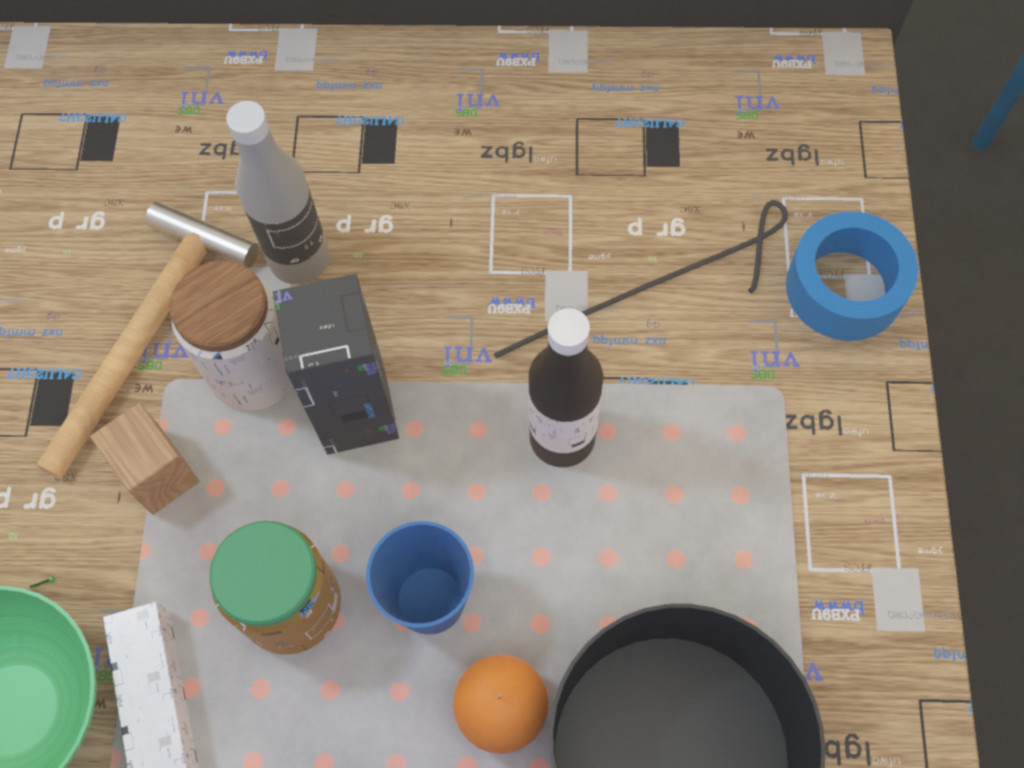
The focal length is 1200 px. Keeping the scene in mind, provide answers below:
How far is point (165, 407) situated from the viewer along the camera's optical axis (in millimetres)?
1098

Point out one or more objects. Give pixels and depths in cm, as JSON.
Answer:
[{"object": "hammer", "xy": [143, 324], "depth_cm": 110.7}]

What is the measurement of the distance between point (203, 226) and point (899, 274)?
2.138ft

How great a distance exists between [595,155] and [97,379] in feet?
1.72

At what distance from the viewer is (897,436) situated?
107.7 centimetres

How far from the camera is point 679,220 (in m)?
1.17

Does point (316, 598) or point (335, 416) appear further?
point (335, 416)

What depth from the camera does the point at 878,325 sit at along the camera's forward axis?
1091 millimetres

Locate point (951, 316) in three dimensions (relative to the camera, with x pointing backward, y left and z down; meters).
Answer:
(-1.823, -0.670, -0.103)

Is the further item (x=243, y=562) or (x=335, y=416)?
(x=335, y=416)

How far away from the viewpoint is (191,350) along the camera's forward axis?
98.3 cm

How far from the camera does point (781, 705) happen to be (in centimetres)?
95.6

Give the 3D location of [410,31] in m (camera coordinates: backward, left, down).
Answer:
(-1.260, 0.107, -0.371)

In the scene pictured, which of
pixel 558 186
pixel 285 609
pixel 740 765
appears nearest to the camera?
pixel 285 609

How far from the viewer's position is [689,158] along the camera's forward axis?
1.19 meters

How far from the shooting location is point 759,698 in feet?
3.23

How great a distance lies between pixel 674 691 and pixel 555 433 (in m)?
0.23

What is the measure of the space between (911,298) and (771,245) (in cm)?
14.0
